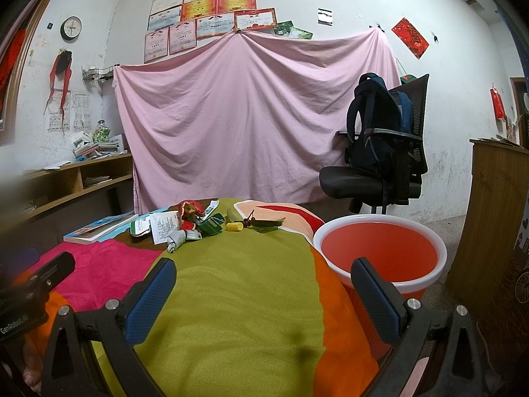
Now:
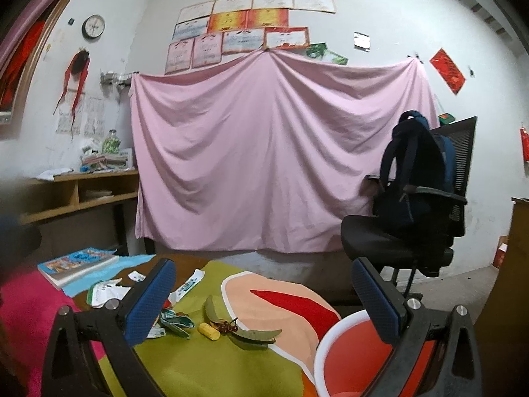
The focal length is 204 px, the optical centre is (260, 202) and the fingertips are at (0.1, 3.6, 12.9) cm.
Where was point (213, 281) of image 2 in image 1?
[226, 205]
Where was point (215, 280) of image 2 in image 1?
[228, 205]
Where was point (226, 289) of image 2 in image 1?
[238, 207]
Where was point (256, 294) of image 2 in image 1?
[261, 207]
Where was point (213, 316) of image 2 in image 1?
[234, 219]
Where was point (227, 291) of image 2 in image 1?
[239, 207]
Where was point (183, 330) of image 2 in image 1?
[218, 224]
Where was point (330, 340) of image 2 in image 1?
[322, 233]
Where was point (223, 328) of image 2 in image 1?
[244, 223]
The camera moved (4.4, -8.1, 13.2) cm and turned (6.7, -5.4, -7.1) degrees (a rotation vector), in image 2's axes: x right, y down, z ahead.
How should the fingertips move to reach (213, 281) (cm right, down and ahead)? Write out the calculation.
In image 1: (226, 205)
Lens distortion: too large to triangulate
Depth ≈ 32.8 cm
Right of the camera ≈ -8.2 cm
Down from the camera ≈ 13.7 cm
Offset = (right, down, depth) − fingertips = (-8.2, 13.7, 32.8) − (0.1, 3.6, 12.9) = (-8.3, 10.1, 19.9) cm
Would closing now pinch that exact spot? no
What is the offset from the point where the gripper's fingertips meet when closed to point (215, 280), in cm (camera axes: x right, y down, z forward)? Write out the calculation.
In image 1: (228, 205)
Lens distortion: too large to triangulate
Depth ≈ 32.8 cm
Right of the camera ≈ -7.8 cm
Down from the camera ≈ 13.6 cm
Offset = (right, down, depth) − fingertips = (-7.8, 13.6, 32.8) − (0.1, 3.6, 12.9) = (-7.9, 10.0, 19.9) cm
Would closing now pinch that exact spot? no
